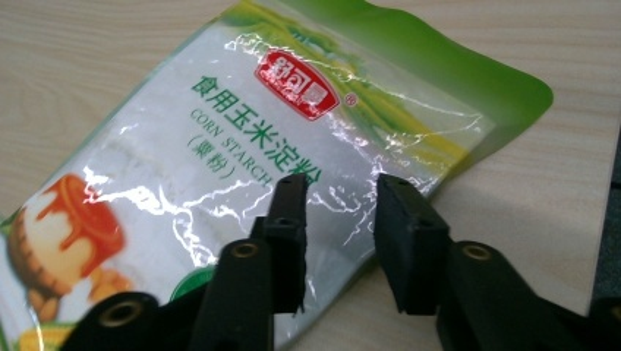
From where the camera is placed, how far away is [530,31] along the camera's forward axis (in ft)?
0.413

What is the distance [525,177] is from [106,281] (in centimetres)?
14.5

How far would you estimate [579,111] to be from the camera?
11.2 cm

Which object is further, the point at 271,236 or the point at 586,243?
the point at 586,243

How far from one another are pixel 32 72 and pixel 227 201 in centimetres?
23.0

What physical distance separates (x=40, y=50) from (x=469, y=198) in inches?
12.00

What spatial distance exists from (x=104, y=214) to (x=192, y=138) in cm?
3.9

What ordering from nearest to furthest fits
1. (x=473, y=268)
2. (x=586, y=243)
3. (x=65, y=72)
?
1. (x=473, y=268)
2. (x=586, y=243)
3. (x=65, y=72)

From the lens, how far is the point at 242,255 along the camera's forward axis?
0.216ft

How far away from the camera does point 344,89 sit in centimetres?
11.9

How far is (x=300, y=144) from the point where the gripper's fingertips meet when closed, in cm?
2.2

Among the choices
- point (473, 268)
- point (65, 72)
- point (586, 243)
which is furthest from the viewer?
point (65, 72)

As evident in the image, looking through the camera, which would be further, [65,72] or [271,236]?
[65,72]

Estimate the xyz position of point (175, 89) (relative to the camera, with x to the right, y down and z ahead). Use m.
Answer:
(-0.053, -0.034, 0.126)

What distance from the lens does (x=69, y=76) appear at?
216 millimetres

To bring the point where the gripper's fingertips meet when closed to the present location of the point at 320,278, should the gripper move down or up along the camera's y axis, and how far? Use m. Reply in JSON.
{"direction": "down", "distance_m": 0.029}

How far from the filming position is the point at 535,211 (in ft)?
0.354

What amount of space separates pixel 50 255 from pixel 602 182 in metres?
0.185

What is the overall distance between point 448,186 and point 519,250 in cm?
3.1

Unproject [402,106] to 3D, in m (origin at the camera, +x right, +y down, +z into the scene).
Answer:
(0.034, -0.026, 0.117)

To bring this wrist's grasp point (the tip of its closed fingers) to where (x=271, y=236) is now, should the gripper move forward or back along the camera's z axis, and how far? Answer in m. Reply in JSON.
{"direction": "back", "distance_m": 0.043}

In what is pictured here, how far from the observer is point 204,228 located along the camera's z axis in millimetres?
105

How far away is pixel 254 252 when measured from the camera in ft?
0.217

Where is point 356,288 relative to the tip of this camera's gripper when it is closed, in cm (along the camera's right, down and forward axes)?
(0.9, 3.6, 0.6)

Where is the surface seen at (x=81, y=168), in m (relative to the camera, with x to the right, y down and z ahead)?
(-0.083, -0.002, 0.114)

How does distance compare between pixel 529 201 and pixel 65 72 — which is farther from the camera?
pixel 65 72

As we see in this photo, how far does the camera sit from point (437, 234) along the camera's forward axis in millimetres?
68
